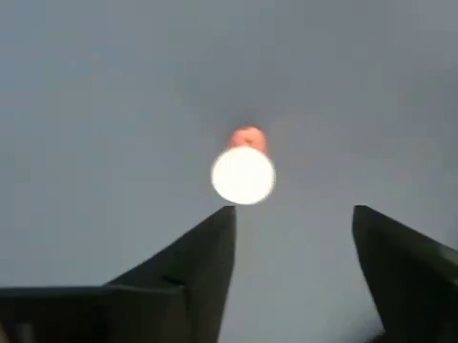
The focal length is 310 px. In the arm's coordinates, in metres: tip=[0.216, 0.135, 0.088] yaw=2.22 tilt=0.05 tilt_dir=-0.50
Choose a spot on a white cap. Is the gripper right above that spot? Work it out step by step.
White cap: pixel (243, 173)
Where the gripper would land: (296, 143)
Offset right in the image ≈ -0.026 m
Offset up in the image ≈ 0.004 m
Image right, in the arm's axes = (cos(yaw), sin(yaw)) = (cos(2.22), sin(2.22)) = (-0.605, 0.797)
Image up, in the arm's axes = (-sin(yaw), cos(yaw)) = (-0.797, -0.605)
Move = offset right × image right + offset up × image up = -0.026 × (-0.605, 0.797) + 0.004 × (-0.797, -0.605) = (0.013, -0.023) m
New position = tip + move = (0.216, 0.135) + (0.013, -0.023) = (0.229, 0.112) m
Distance to move = √(0.013² + (-0.023)²) = 0.026 m
Lined up (within 0.02 m)? 0.026 ≥ 0.02, so no
